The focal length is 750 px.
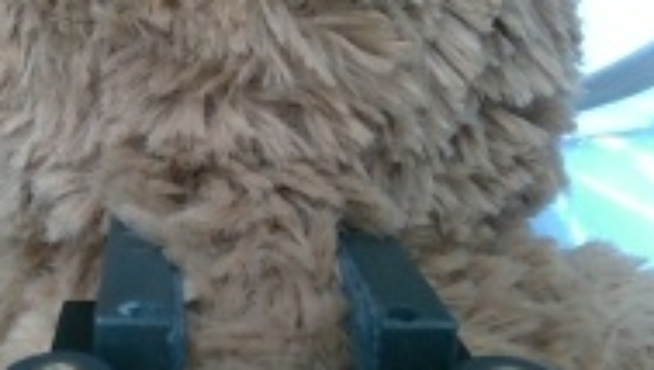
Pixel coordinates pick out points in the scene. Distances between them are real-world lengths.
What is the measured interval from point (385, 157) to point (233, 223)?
0.02 metres

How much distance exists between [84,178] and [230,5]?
0.03 metres

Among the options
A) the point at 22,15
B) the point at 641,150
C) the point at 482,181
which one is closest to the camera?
the point at 22,15

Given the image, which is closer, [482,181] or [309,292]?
[309,292]

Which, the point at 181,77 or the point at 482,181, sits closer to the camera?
the point at 181,77

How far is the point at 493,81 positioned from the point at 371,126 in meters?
0.02

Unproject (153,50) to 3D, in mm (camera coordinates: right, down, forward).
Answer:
(-21, -16, 89)

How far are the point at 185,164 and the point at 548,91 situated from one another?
0.05 m

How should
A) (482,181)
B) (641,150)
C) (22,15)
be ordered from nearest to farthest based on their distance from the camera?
(22,15), (482,181), (641,150)

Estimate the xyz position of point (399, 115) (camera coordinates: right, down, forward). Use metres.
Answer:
(0.008, -0.008, 0.096)

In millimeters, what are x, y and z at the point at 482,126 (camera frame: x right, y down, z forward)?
(20, -8, 110)

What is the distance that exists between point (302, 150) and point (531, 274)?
4.7cm

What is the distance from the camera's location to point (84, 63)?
3.52 inches

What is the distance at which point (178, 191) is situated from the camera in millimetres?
91

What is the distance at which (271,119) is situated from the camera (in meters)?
0.09

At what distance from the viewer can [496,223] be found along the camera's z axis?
0.13 m

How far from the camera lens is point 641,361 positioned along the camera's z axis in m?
0.10

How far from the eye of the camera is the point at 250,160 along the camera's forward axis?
0.09m

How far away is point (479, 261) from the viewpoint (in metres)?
0.12

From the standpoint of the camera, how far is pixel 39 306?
0.342ft

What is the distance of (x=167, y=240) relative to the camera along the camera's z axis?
90mm

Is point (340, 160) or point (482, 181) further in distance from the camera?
point (482, 181)

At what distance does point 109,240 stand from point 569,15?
0.07 meters
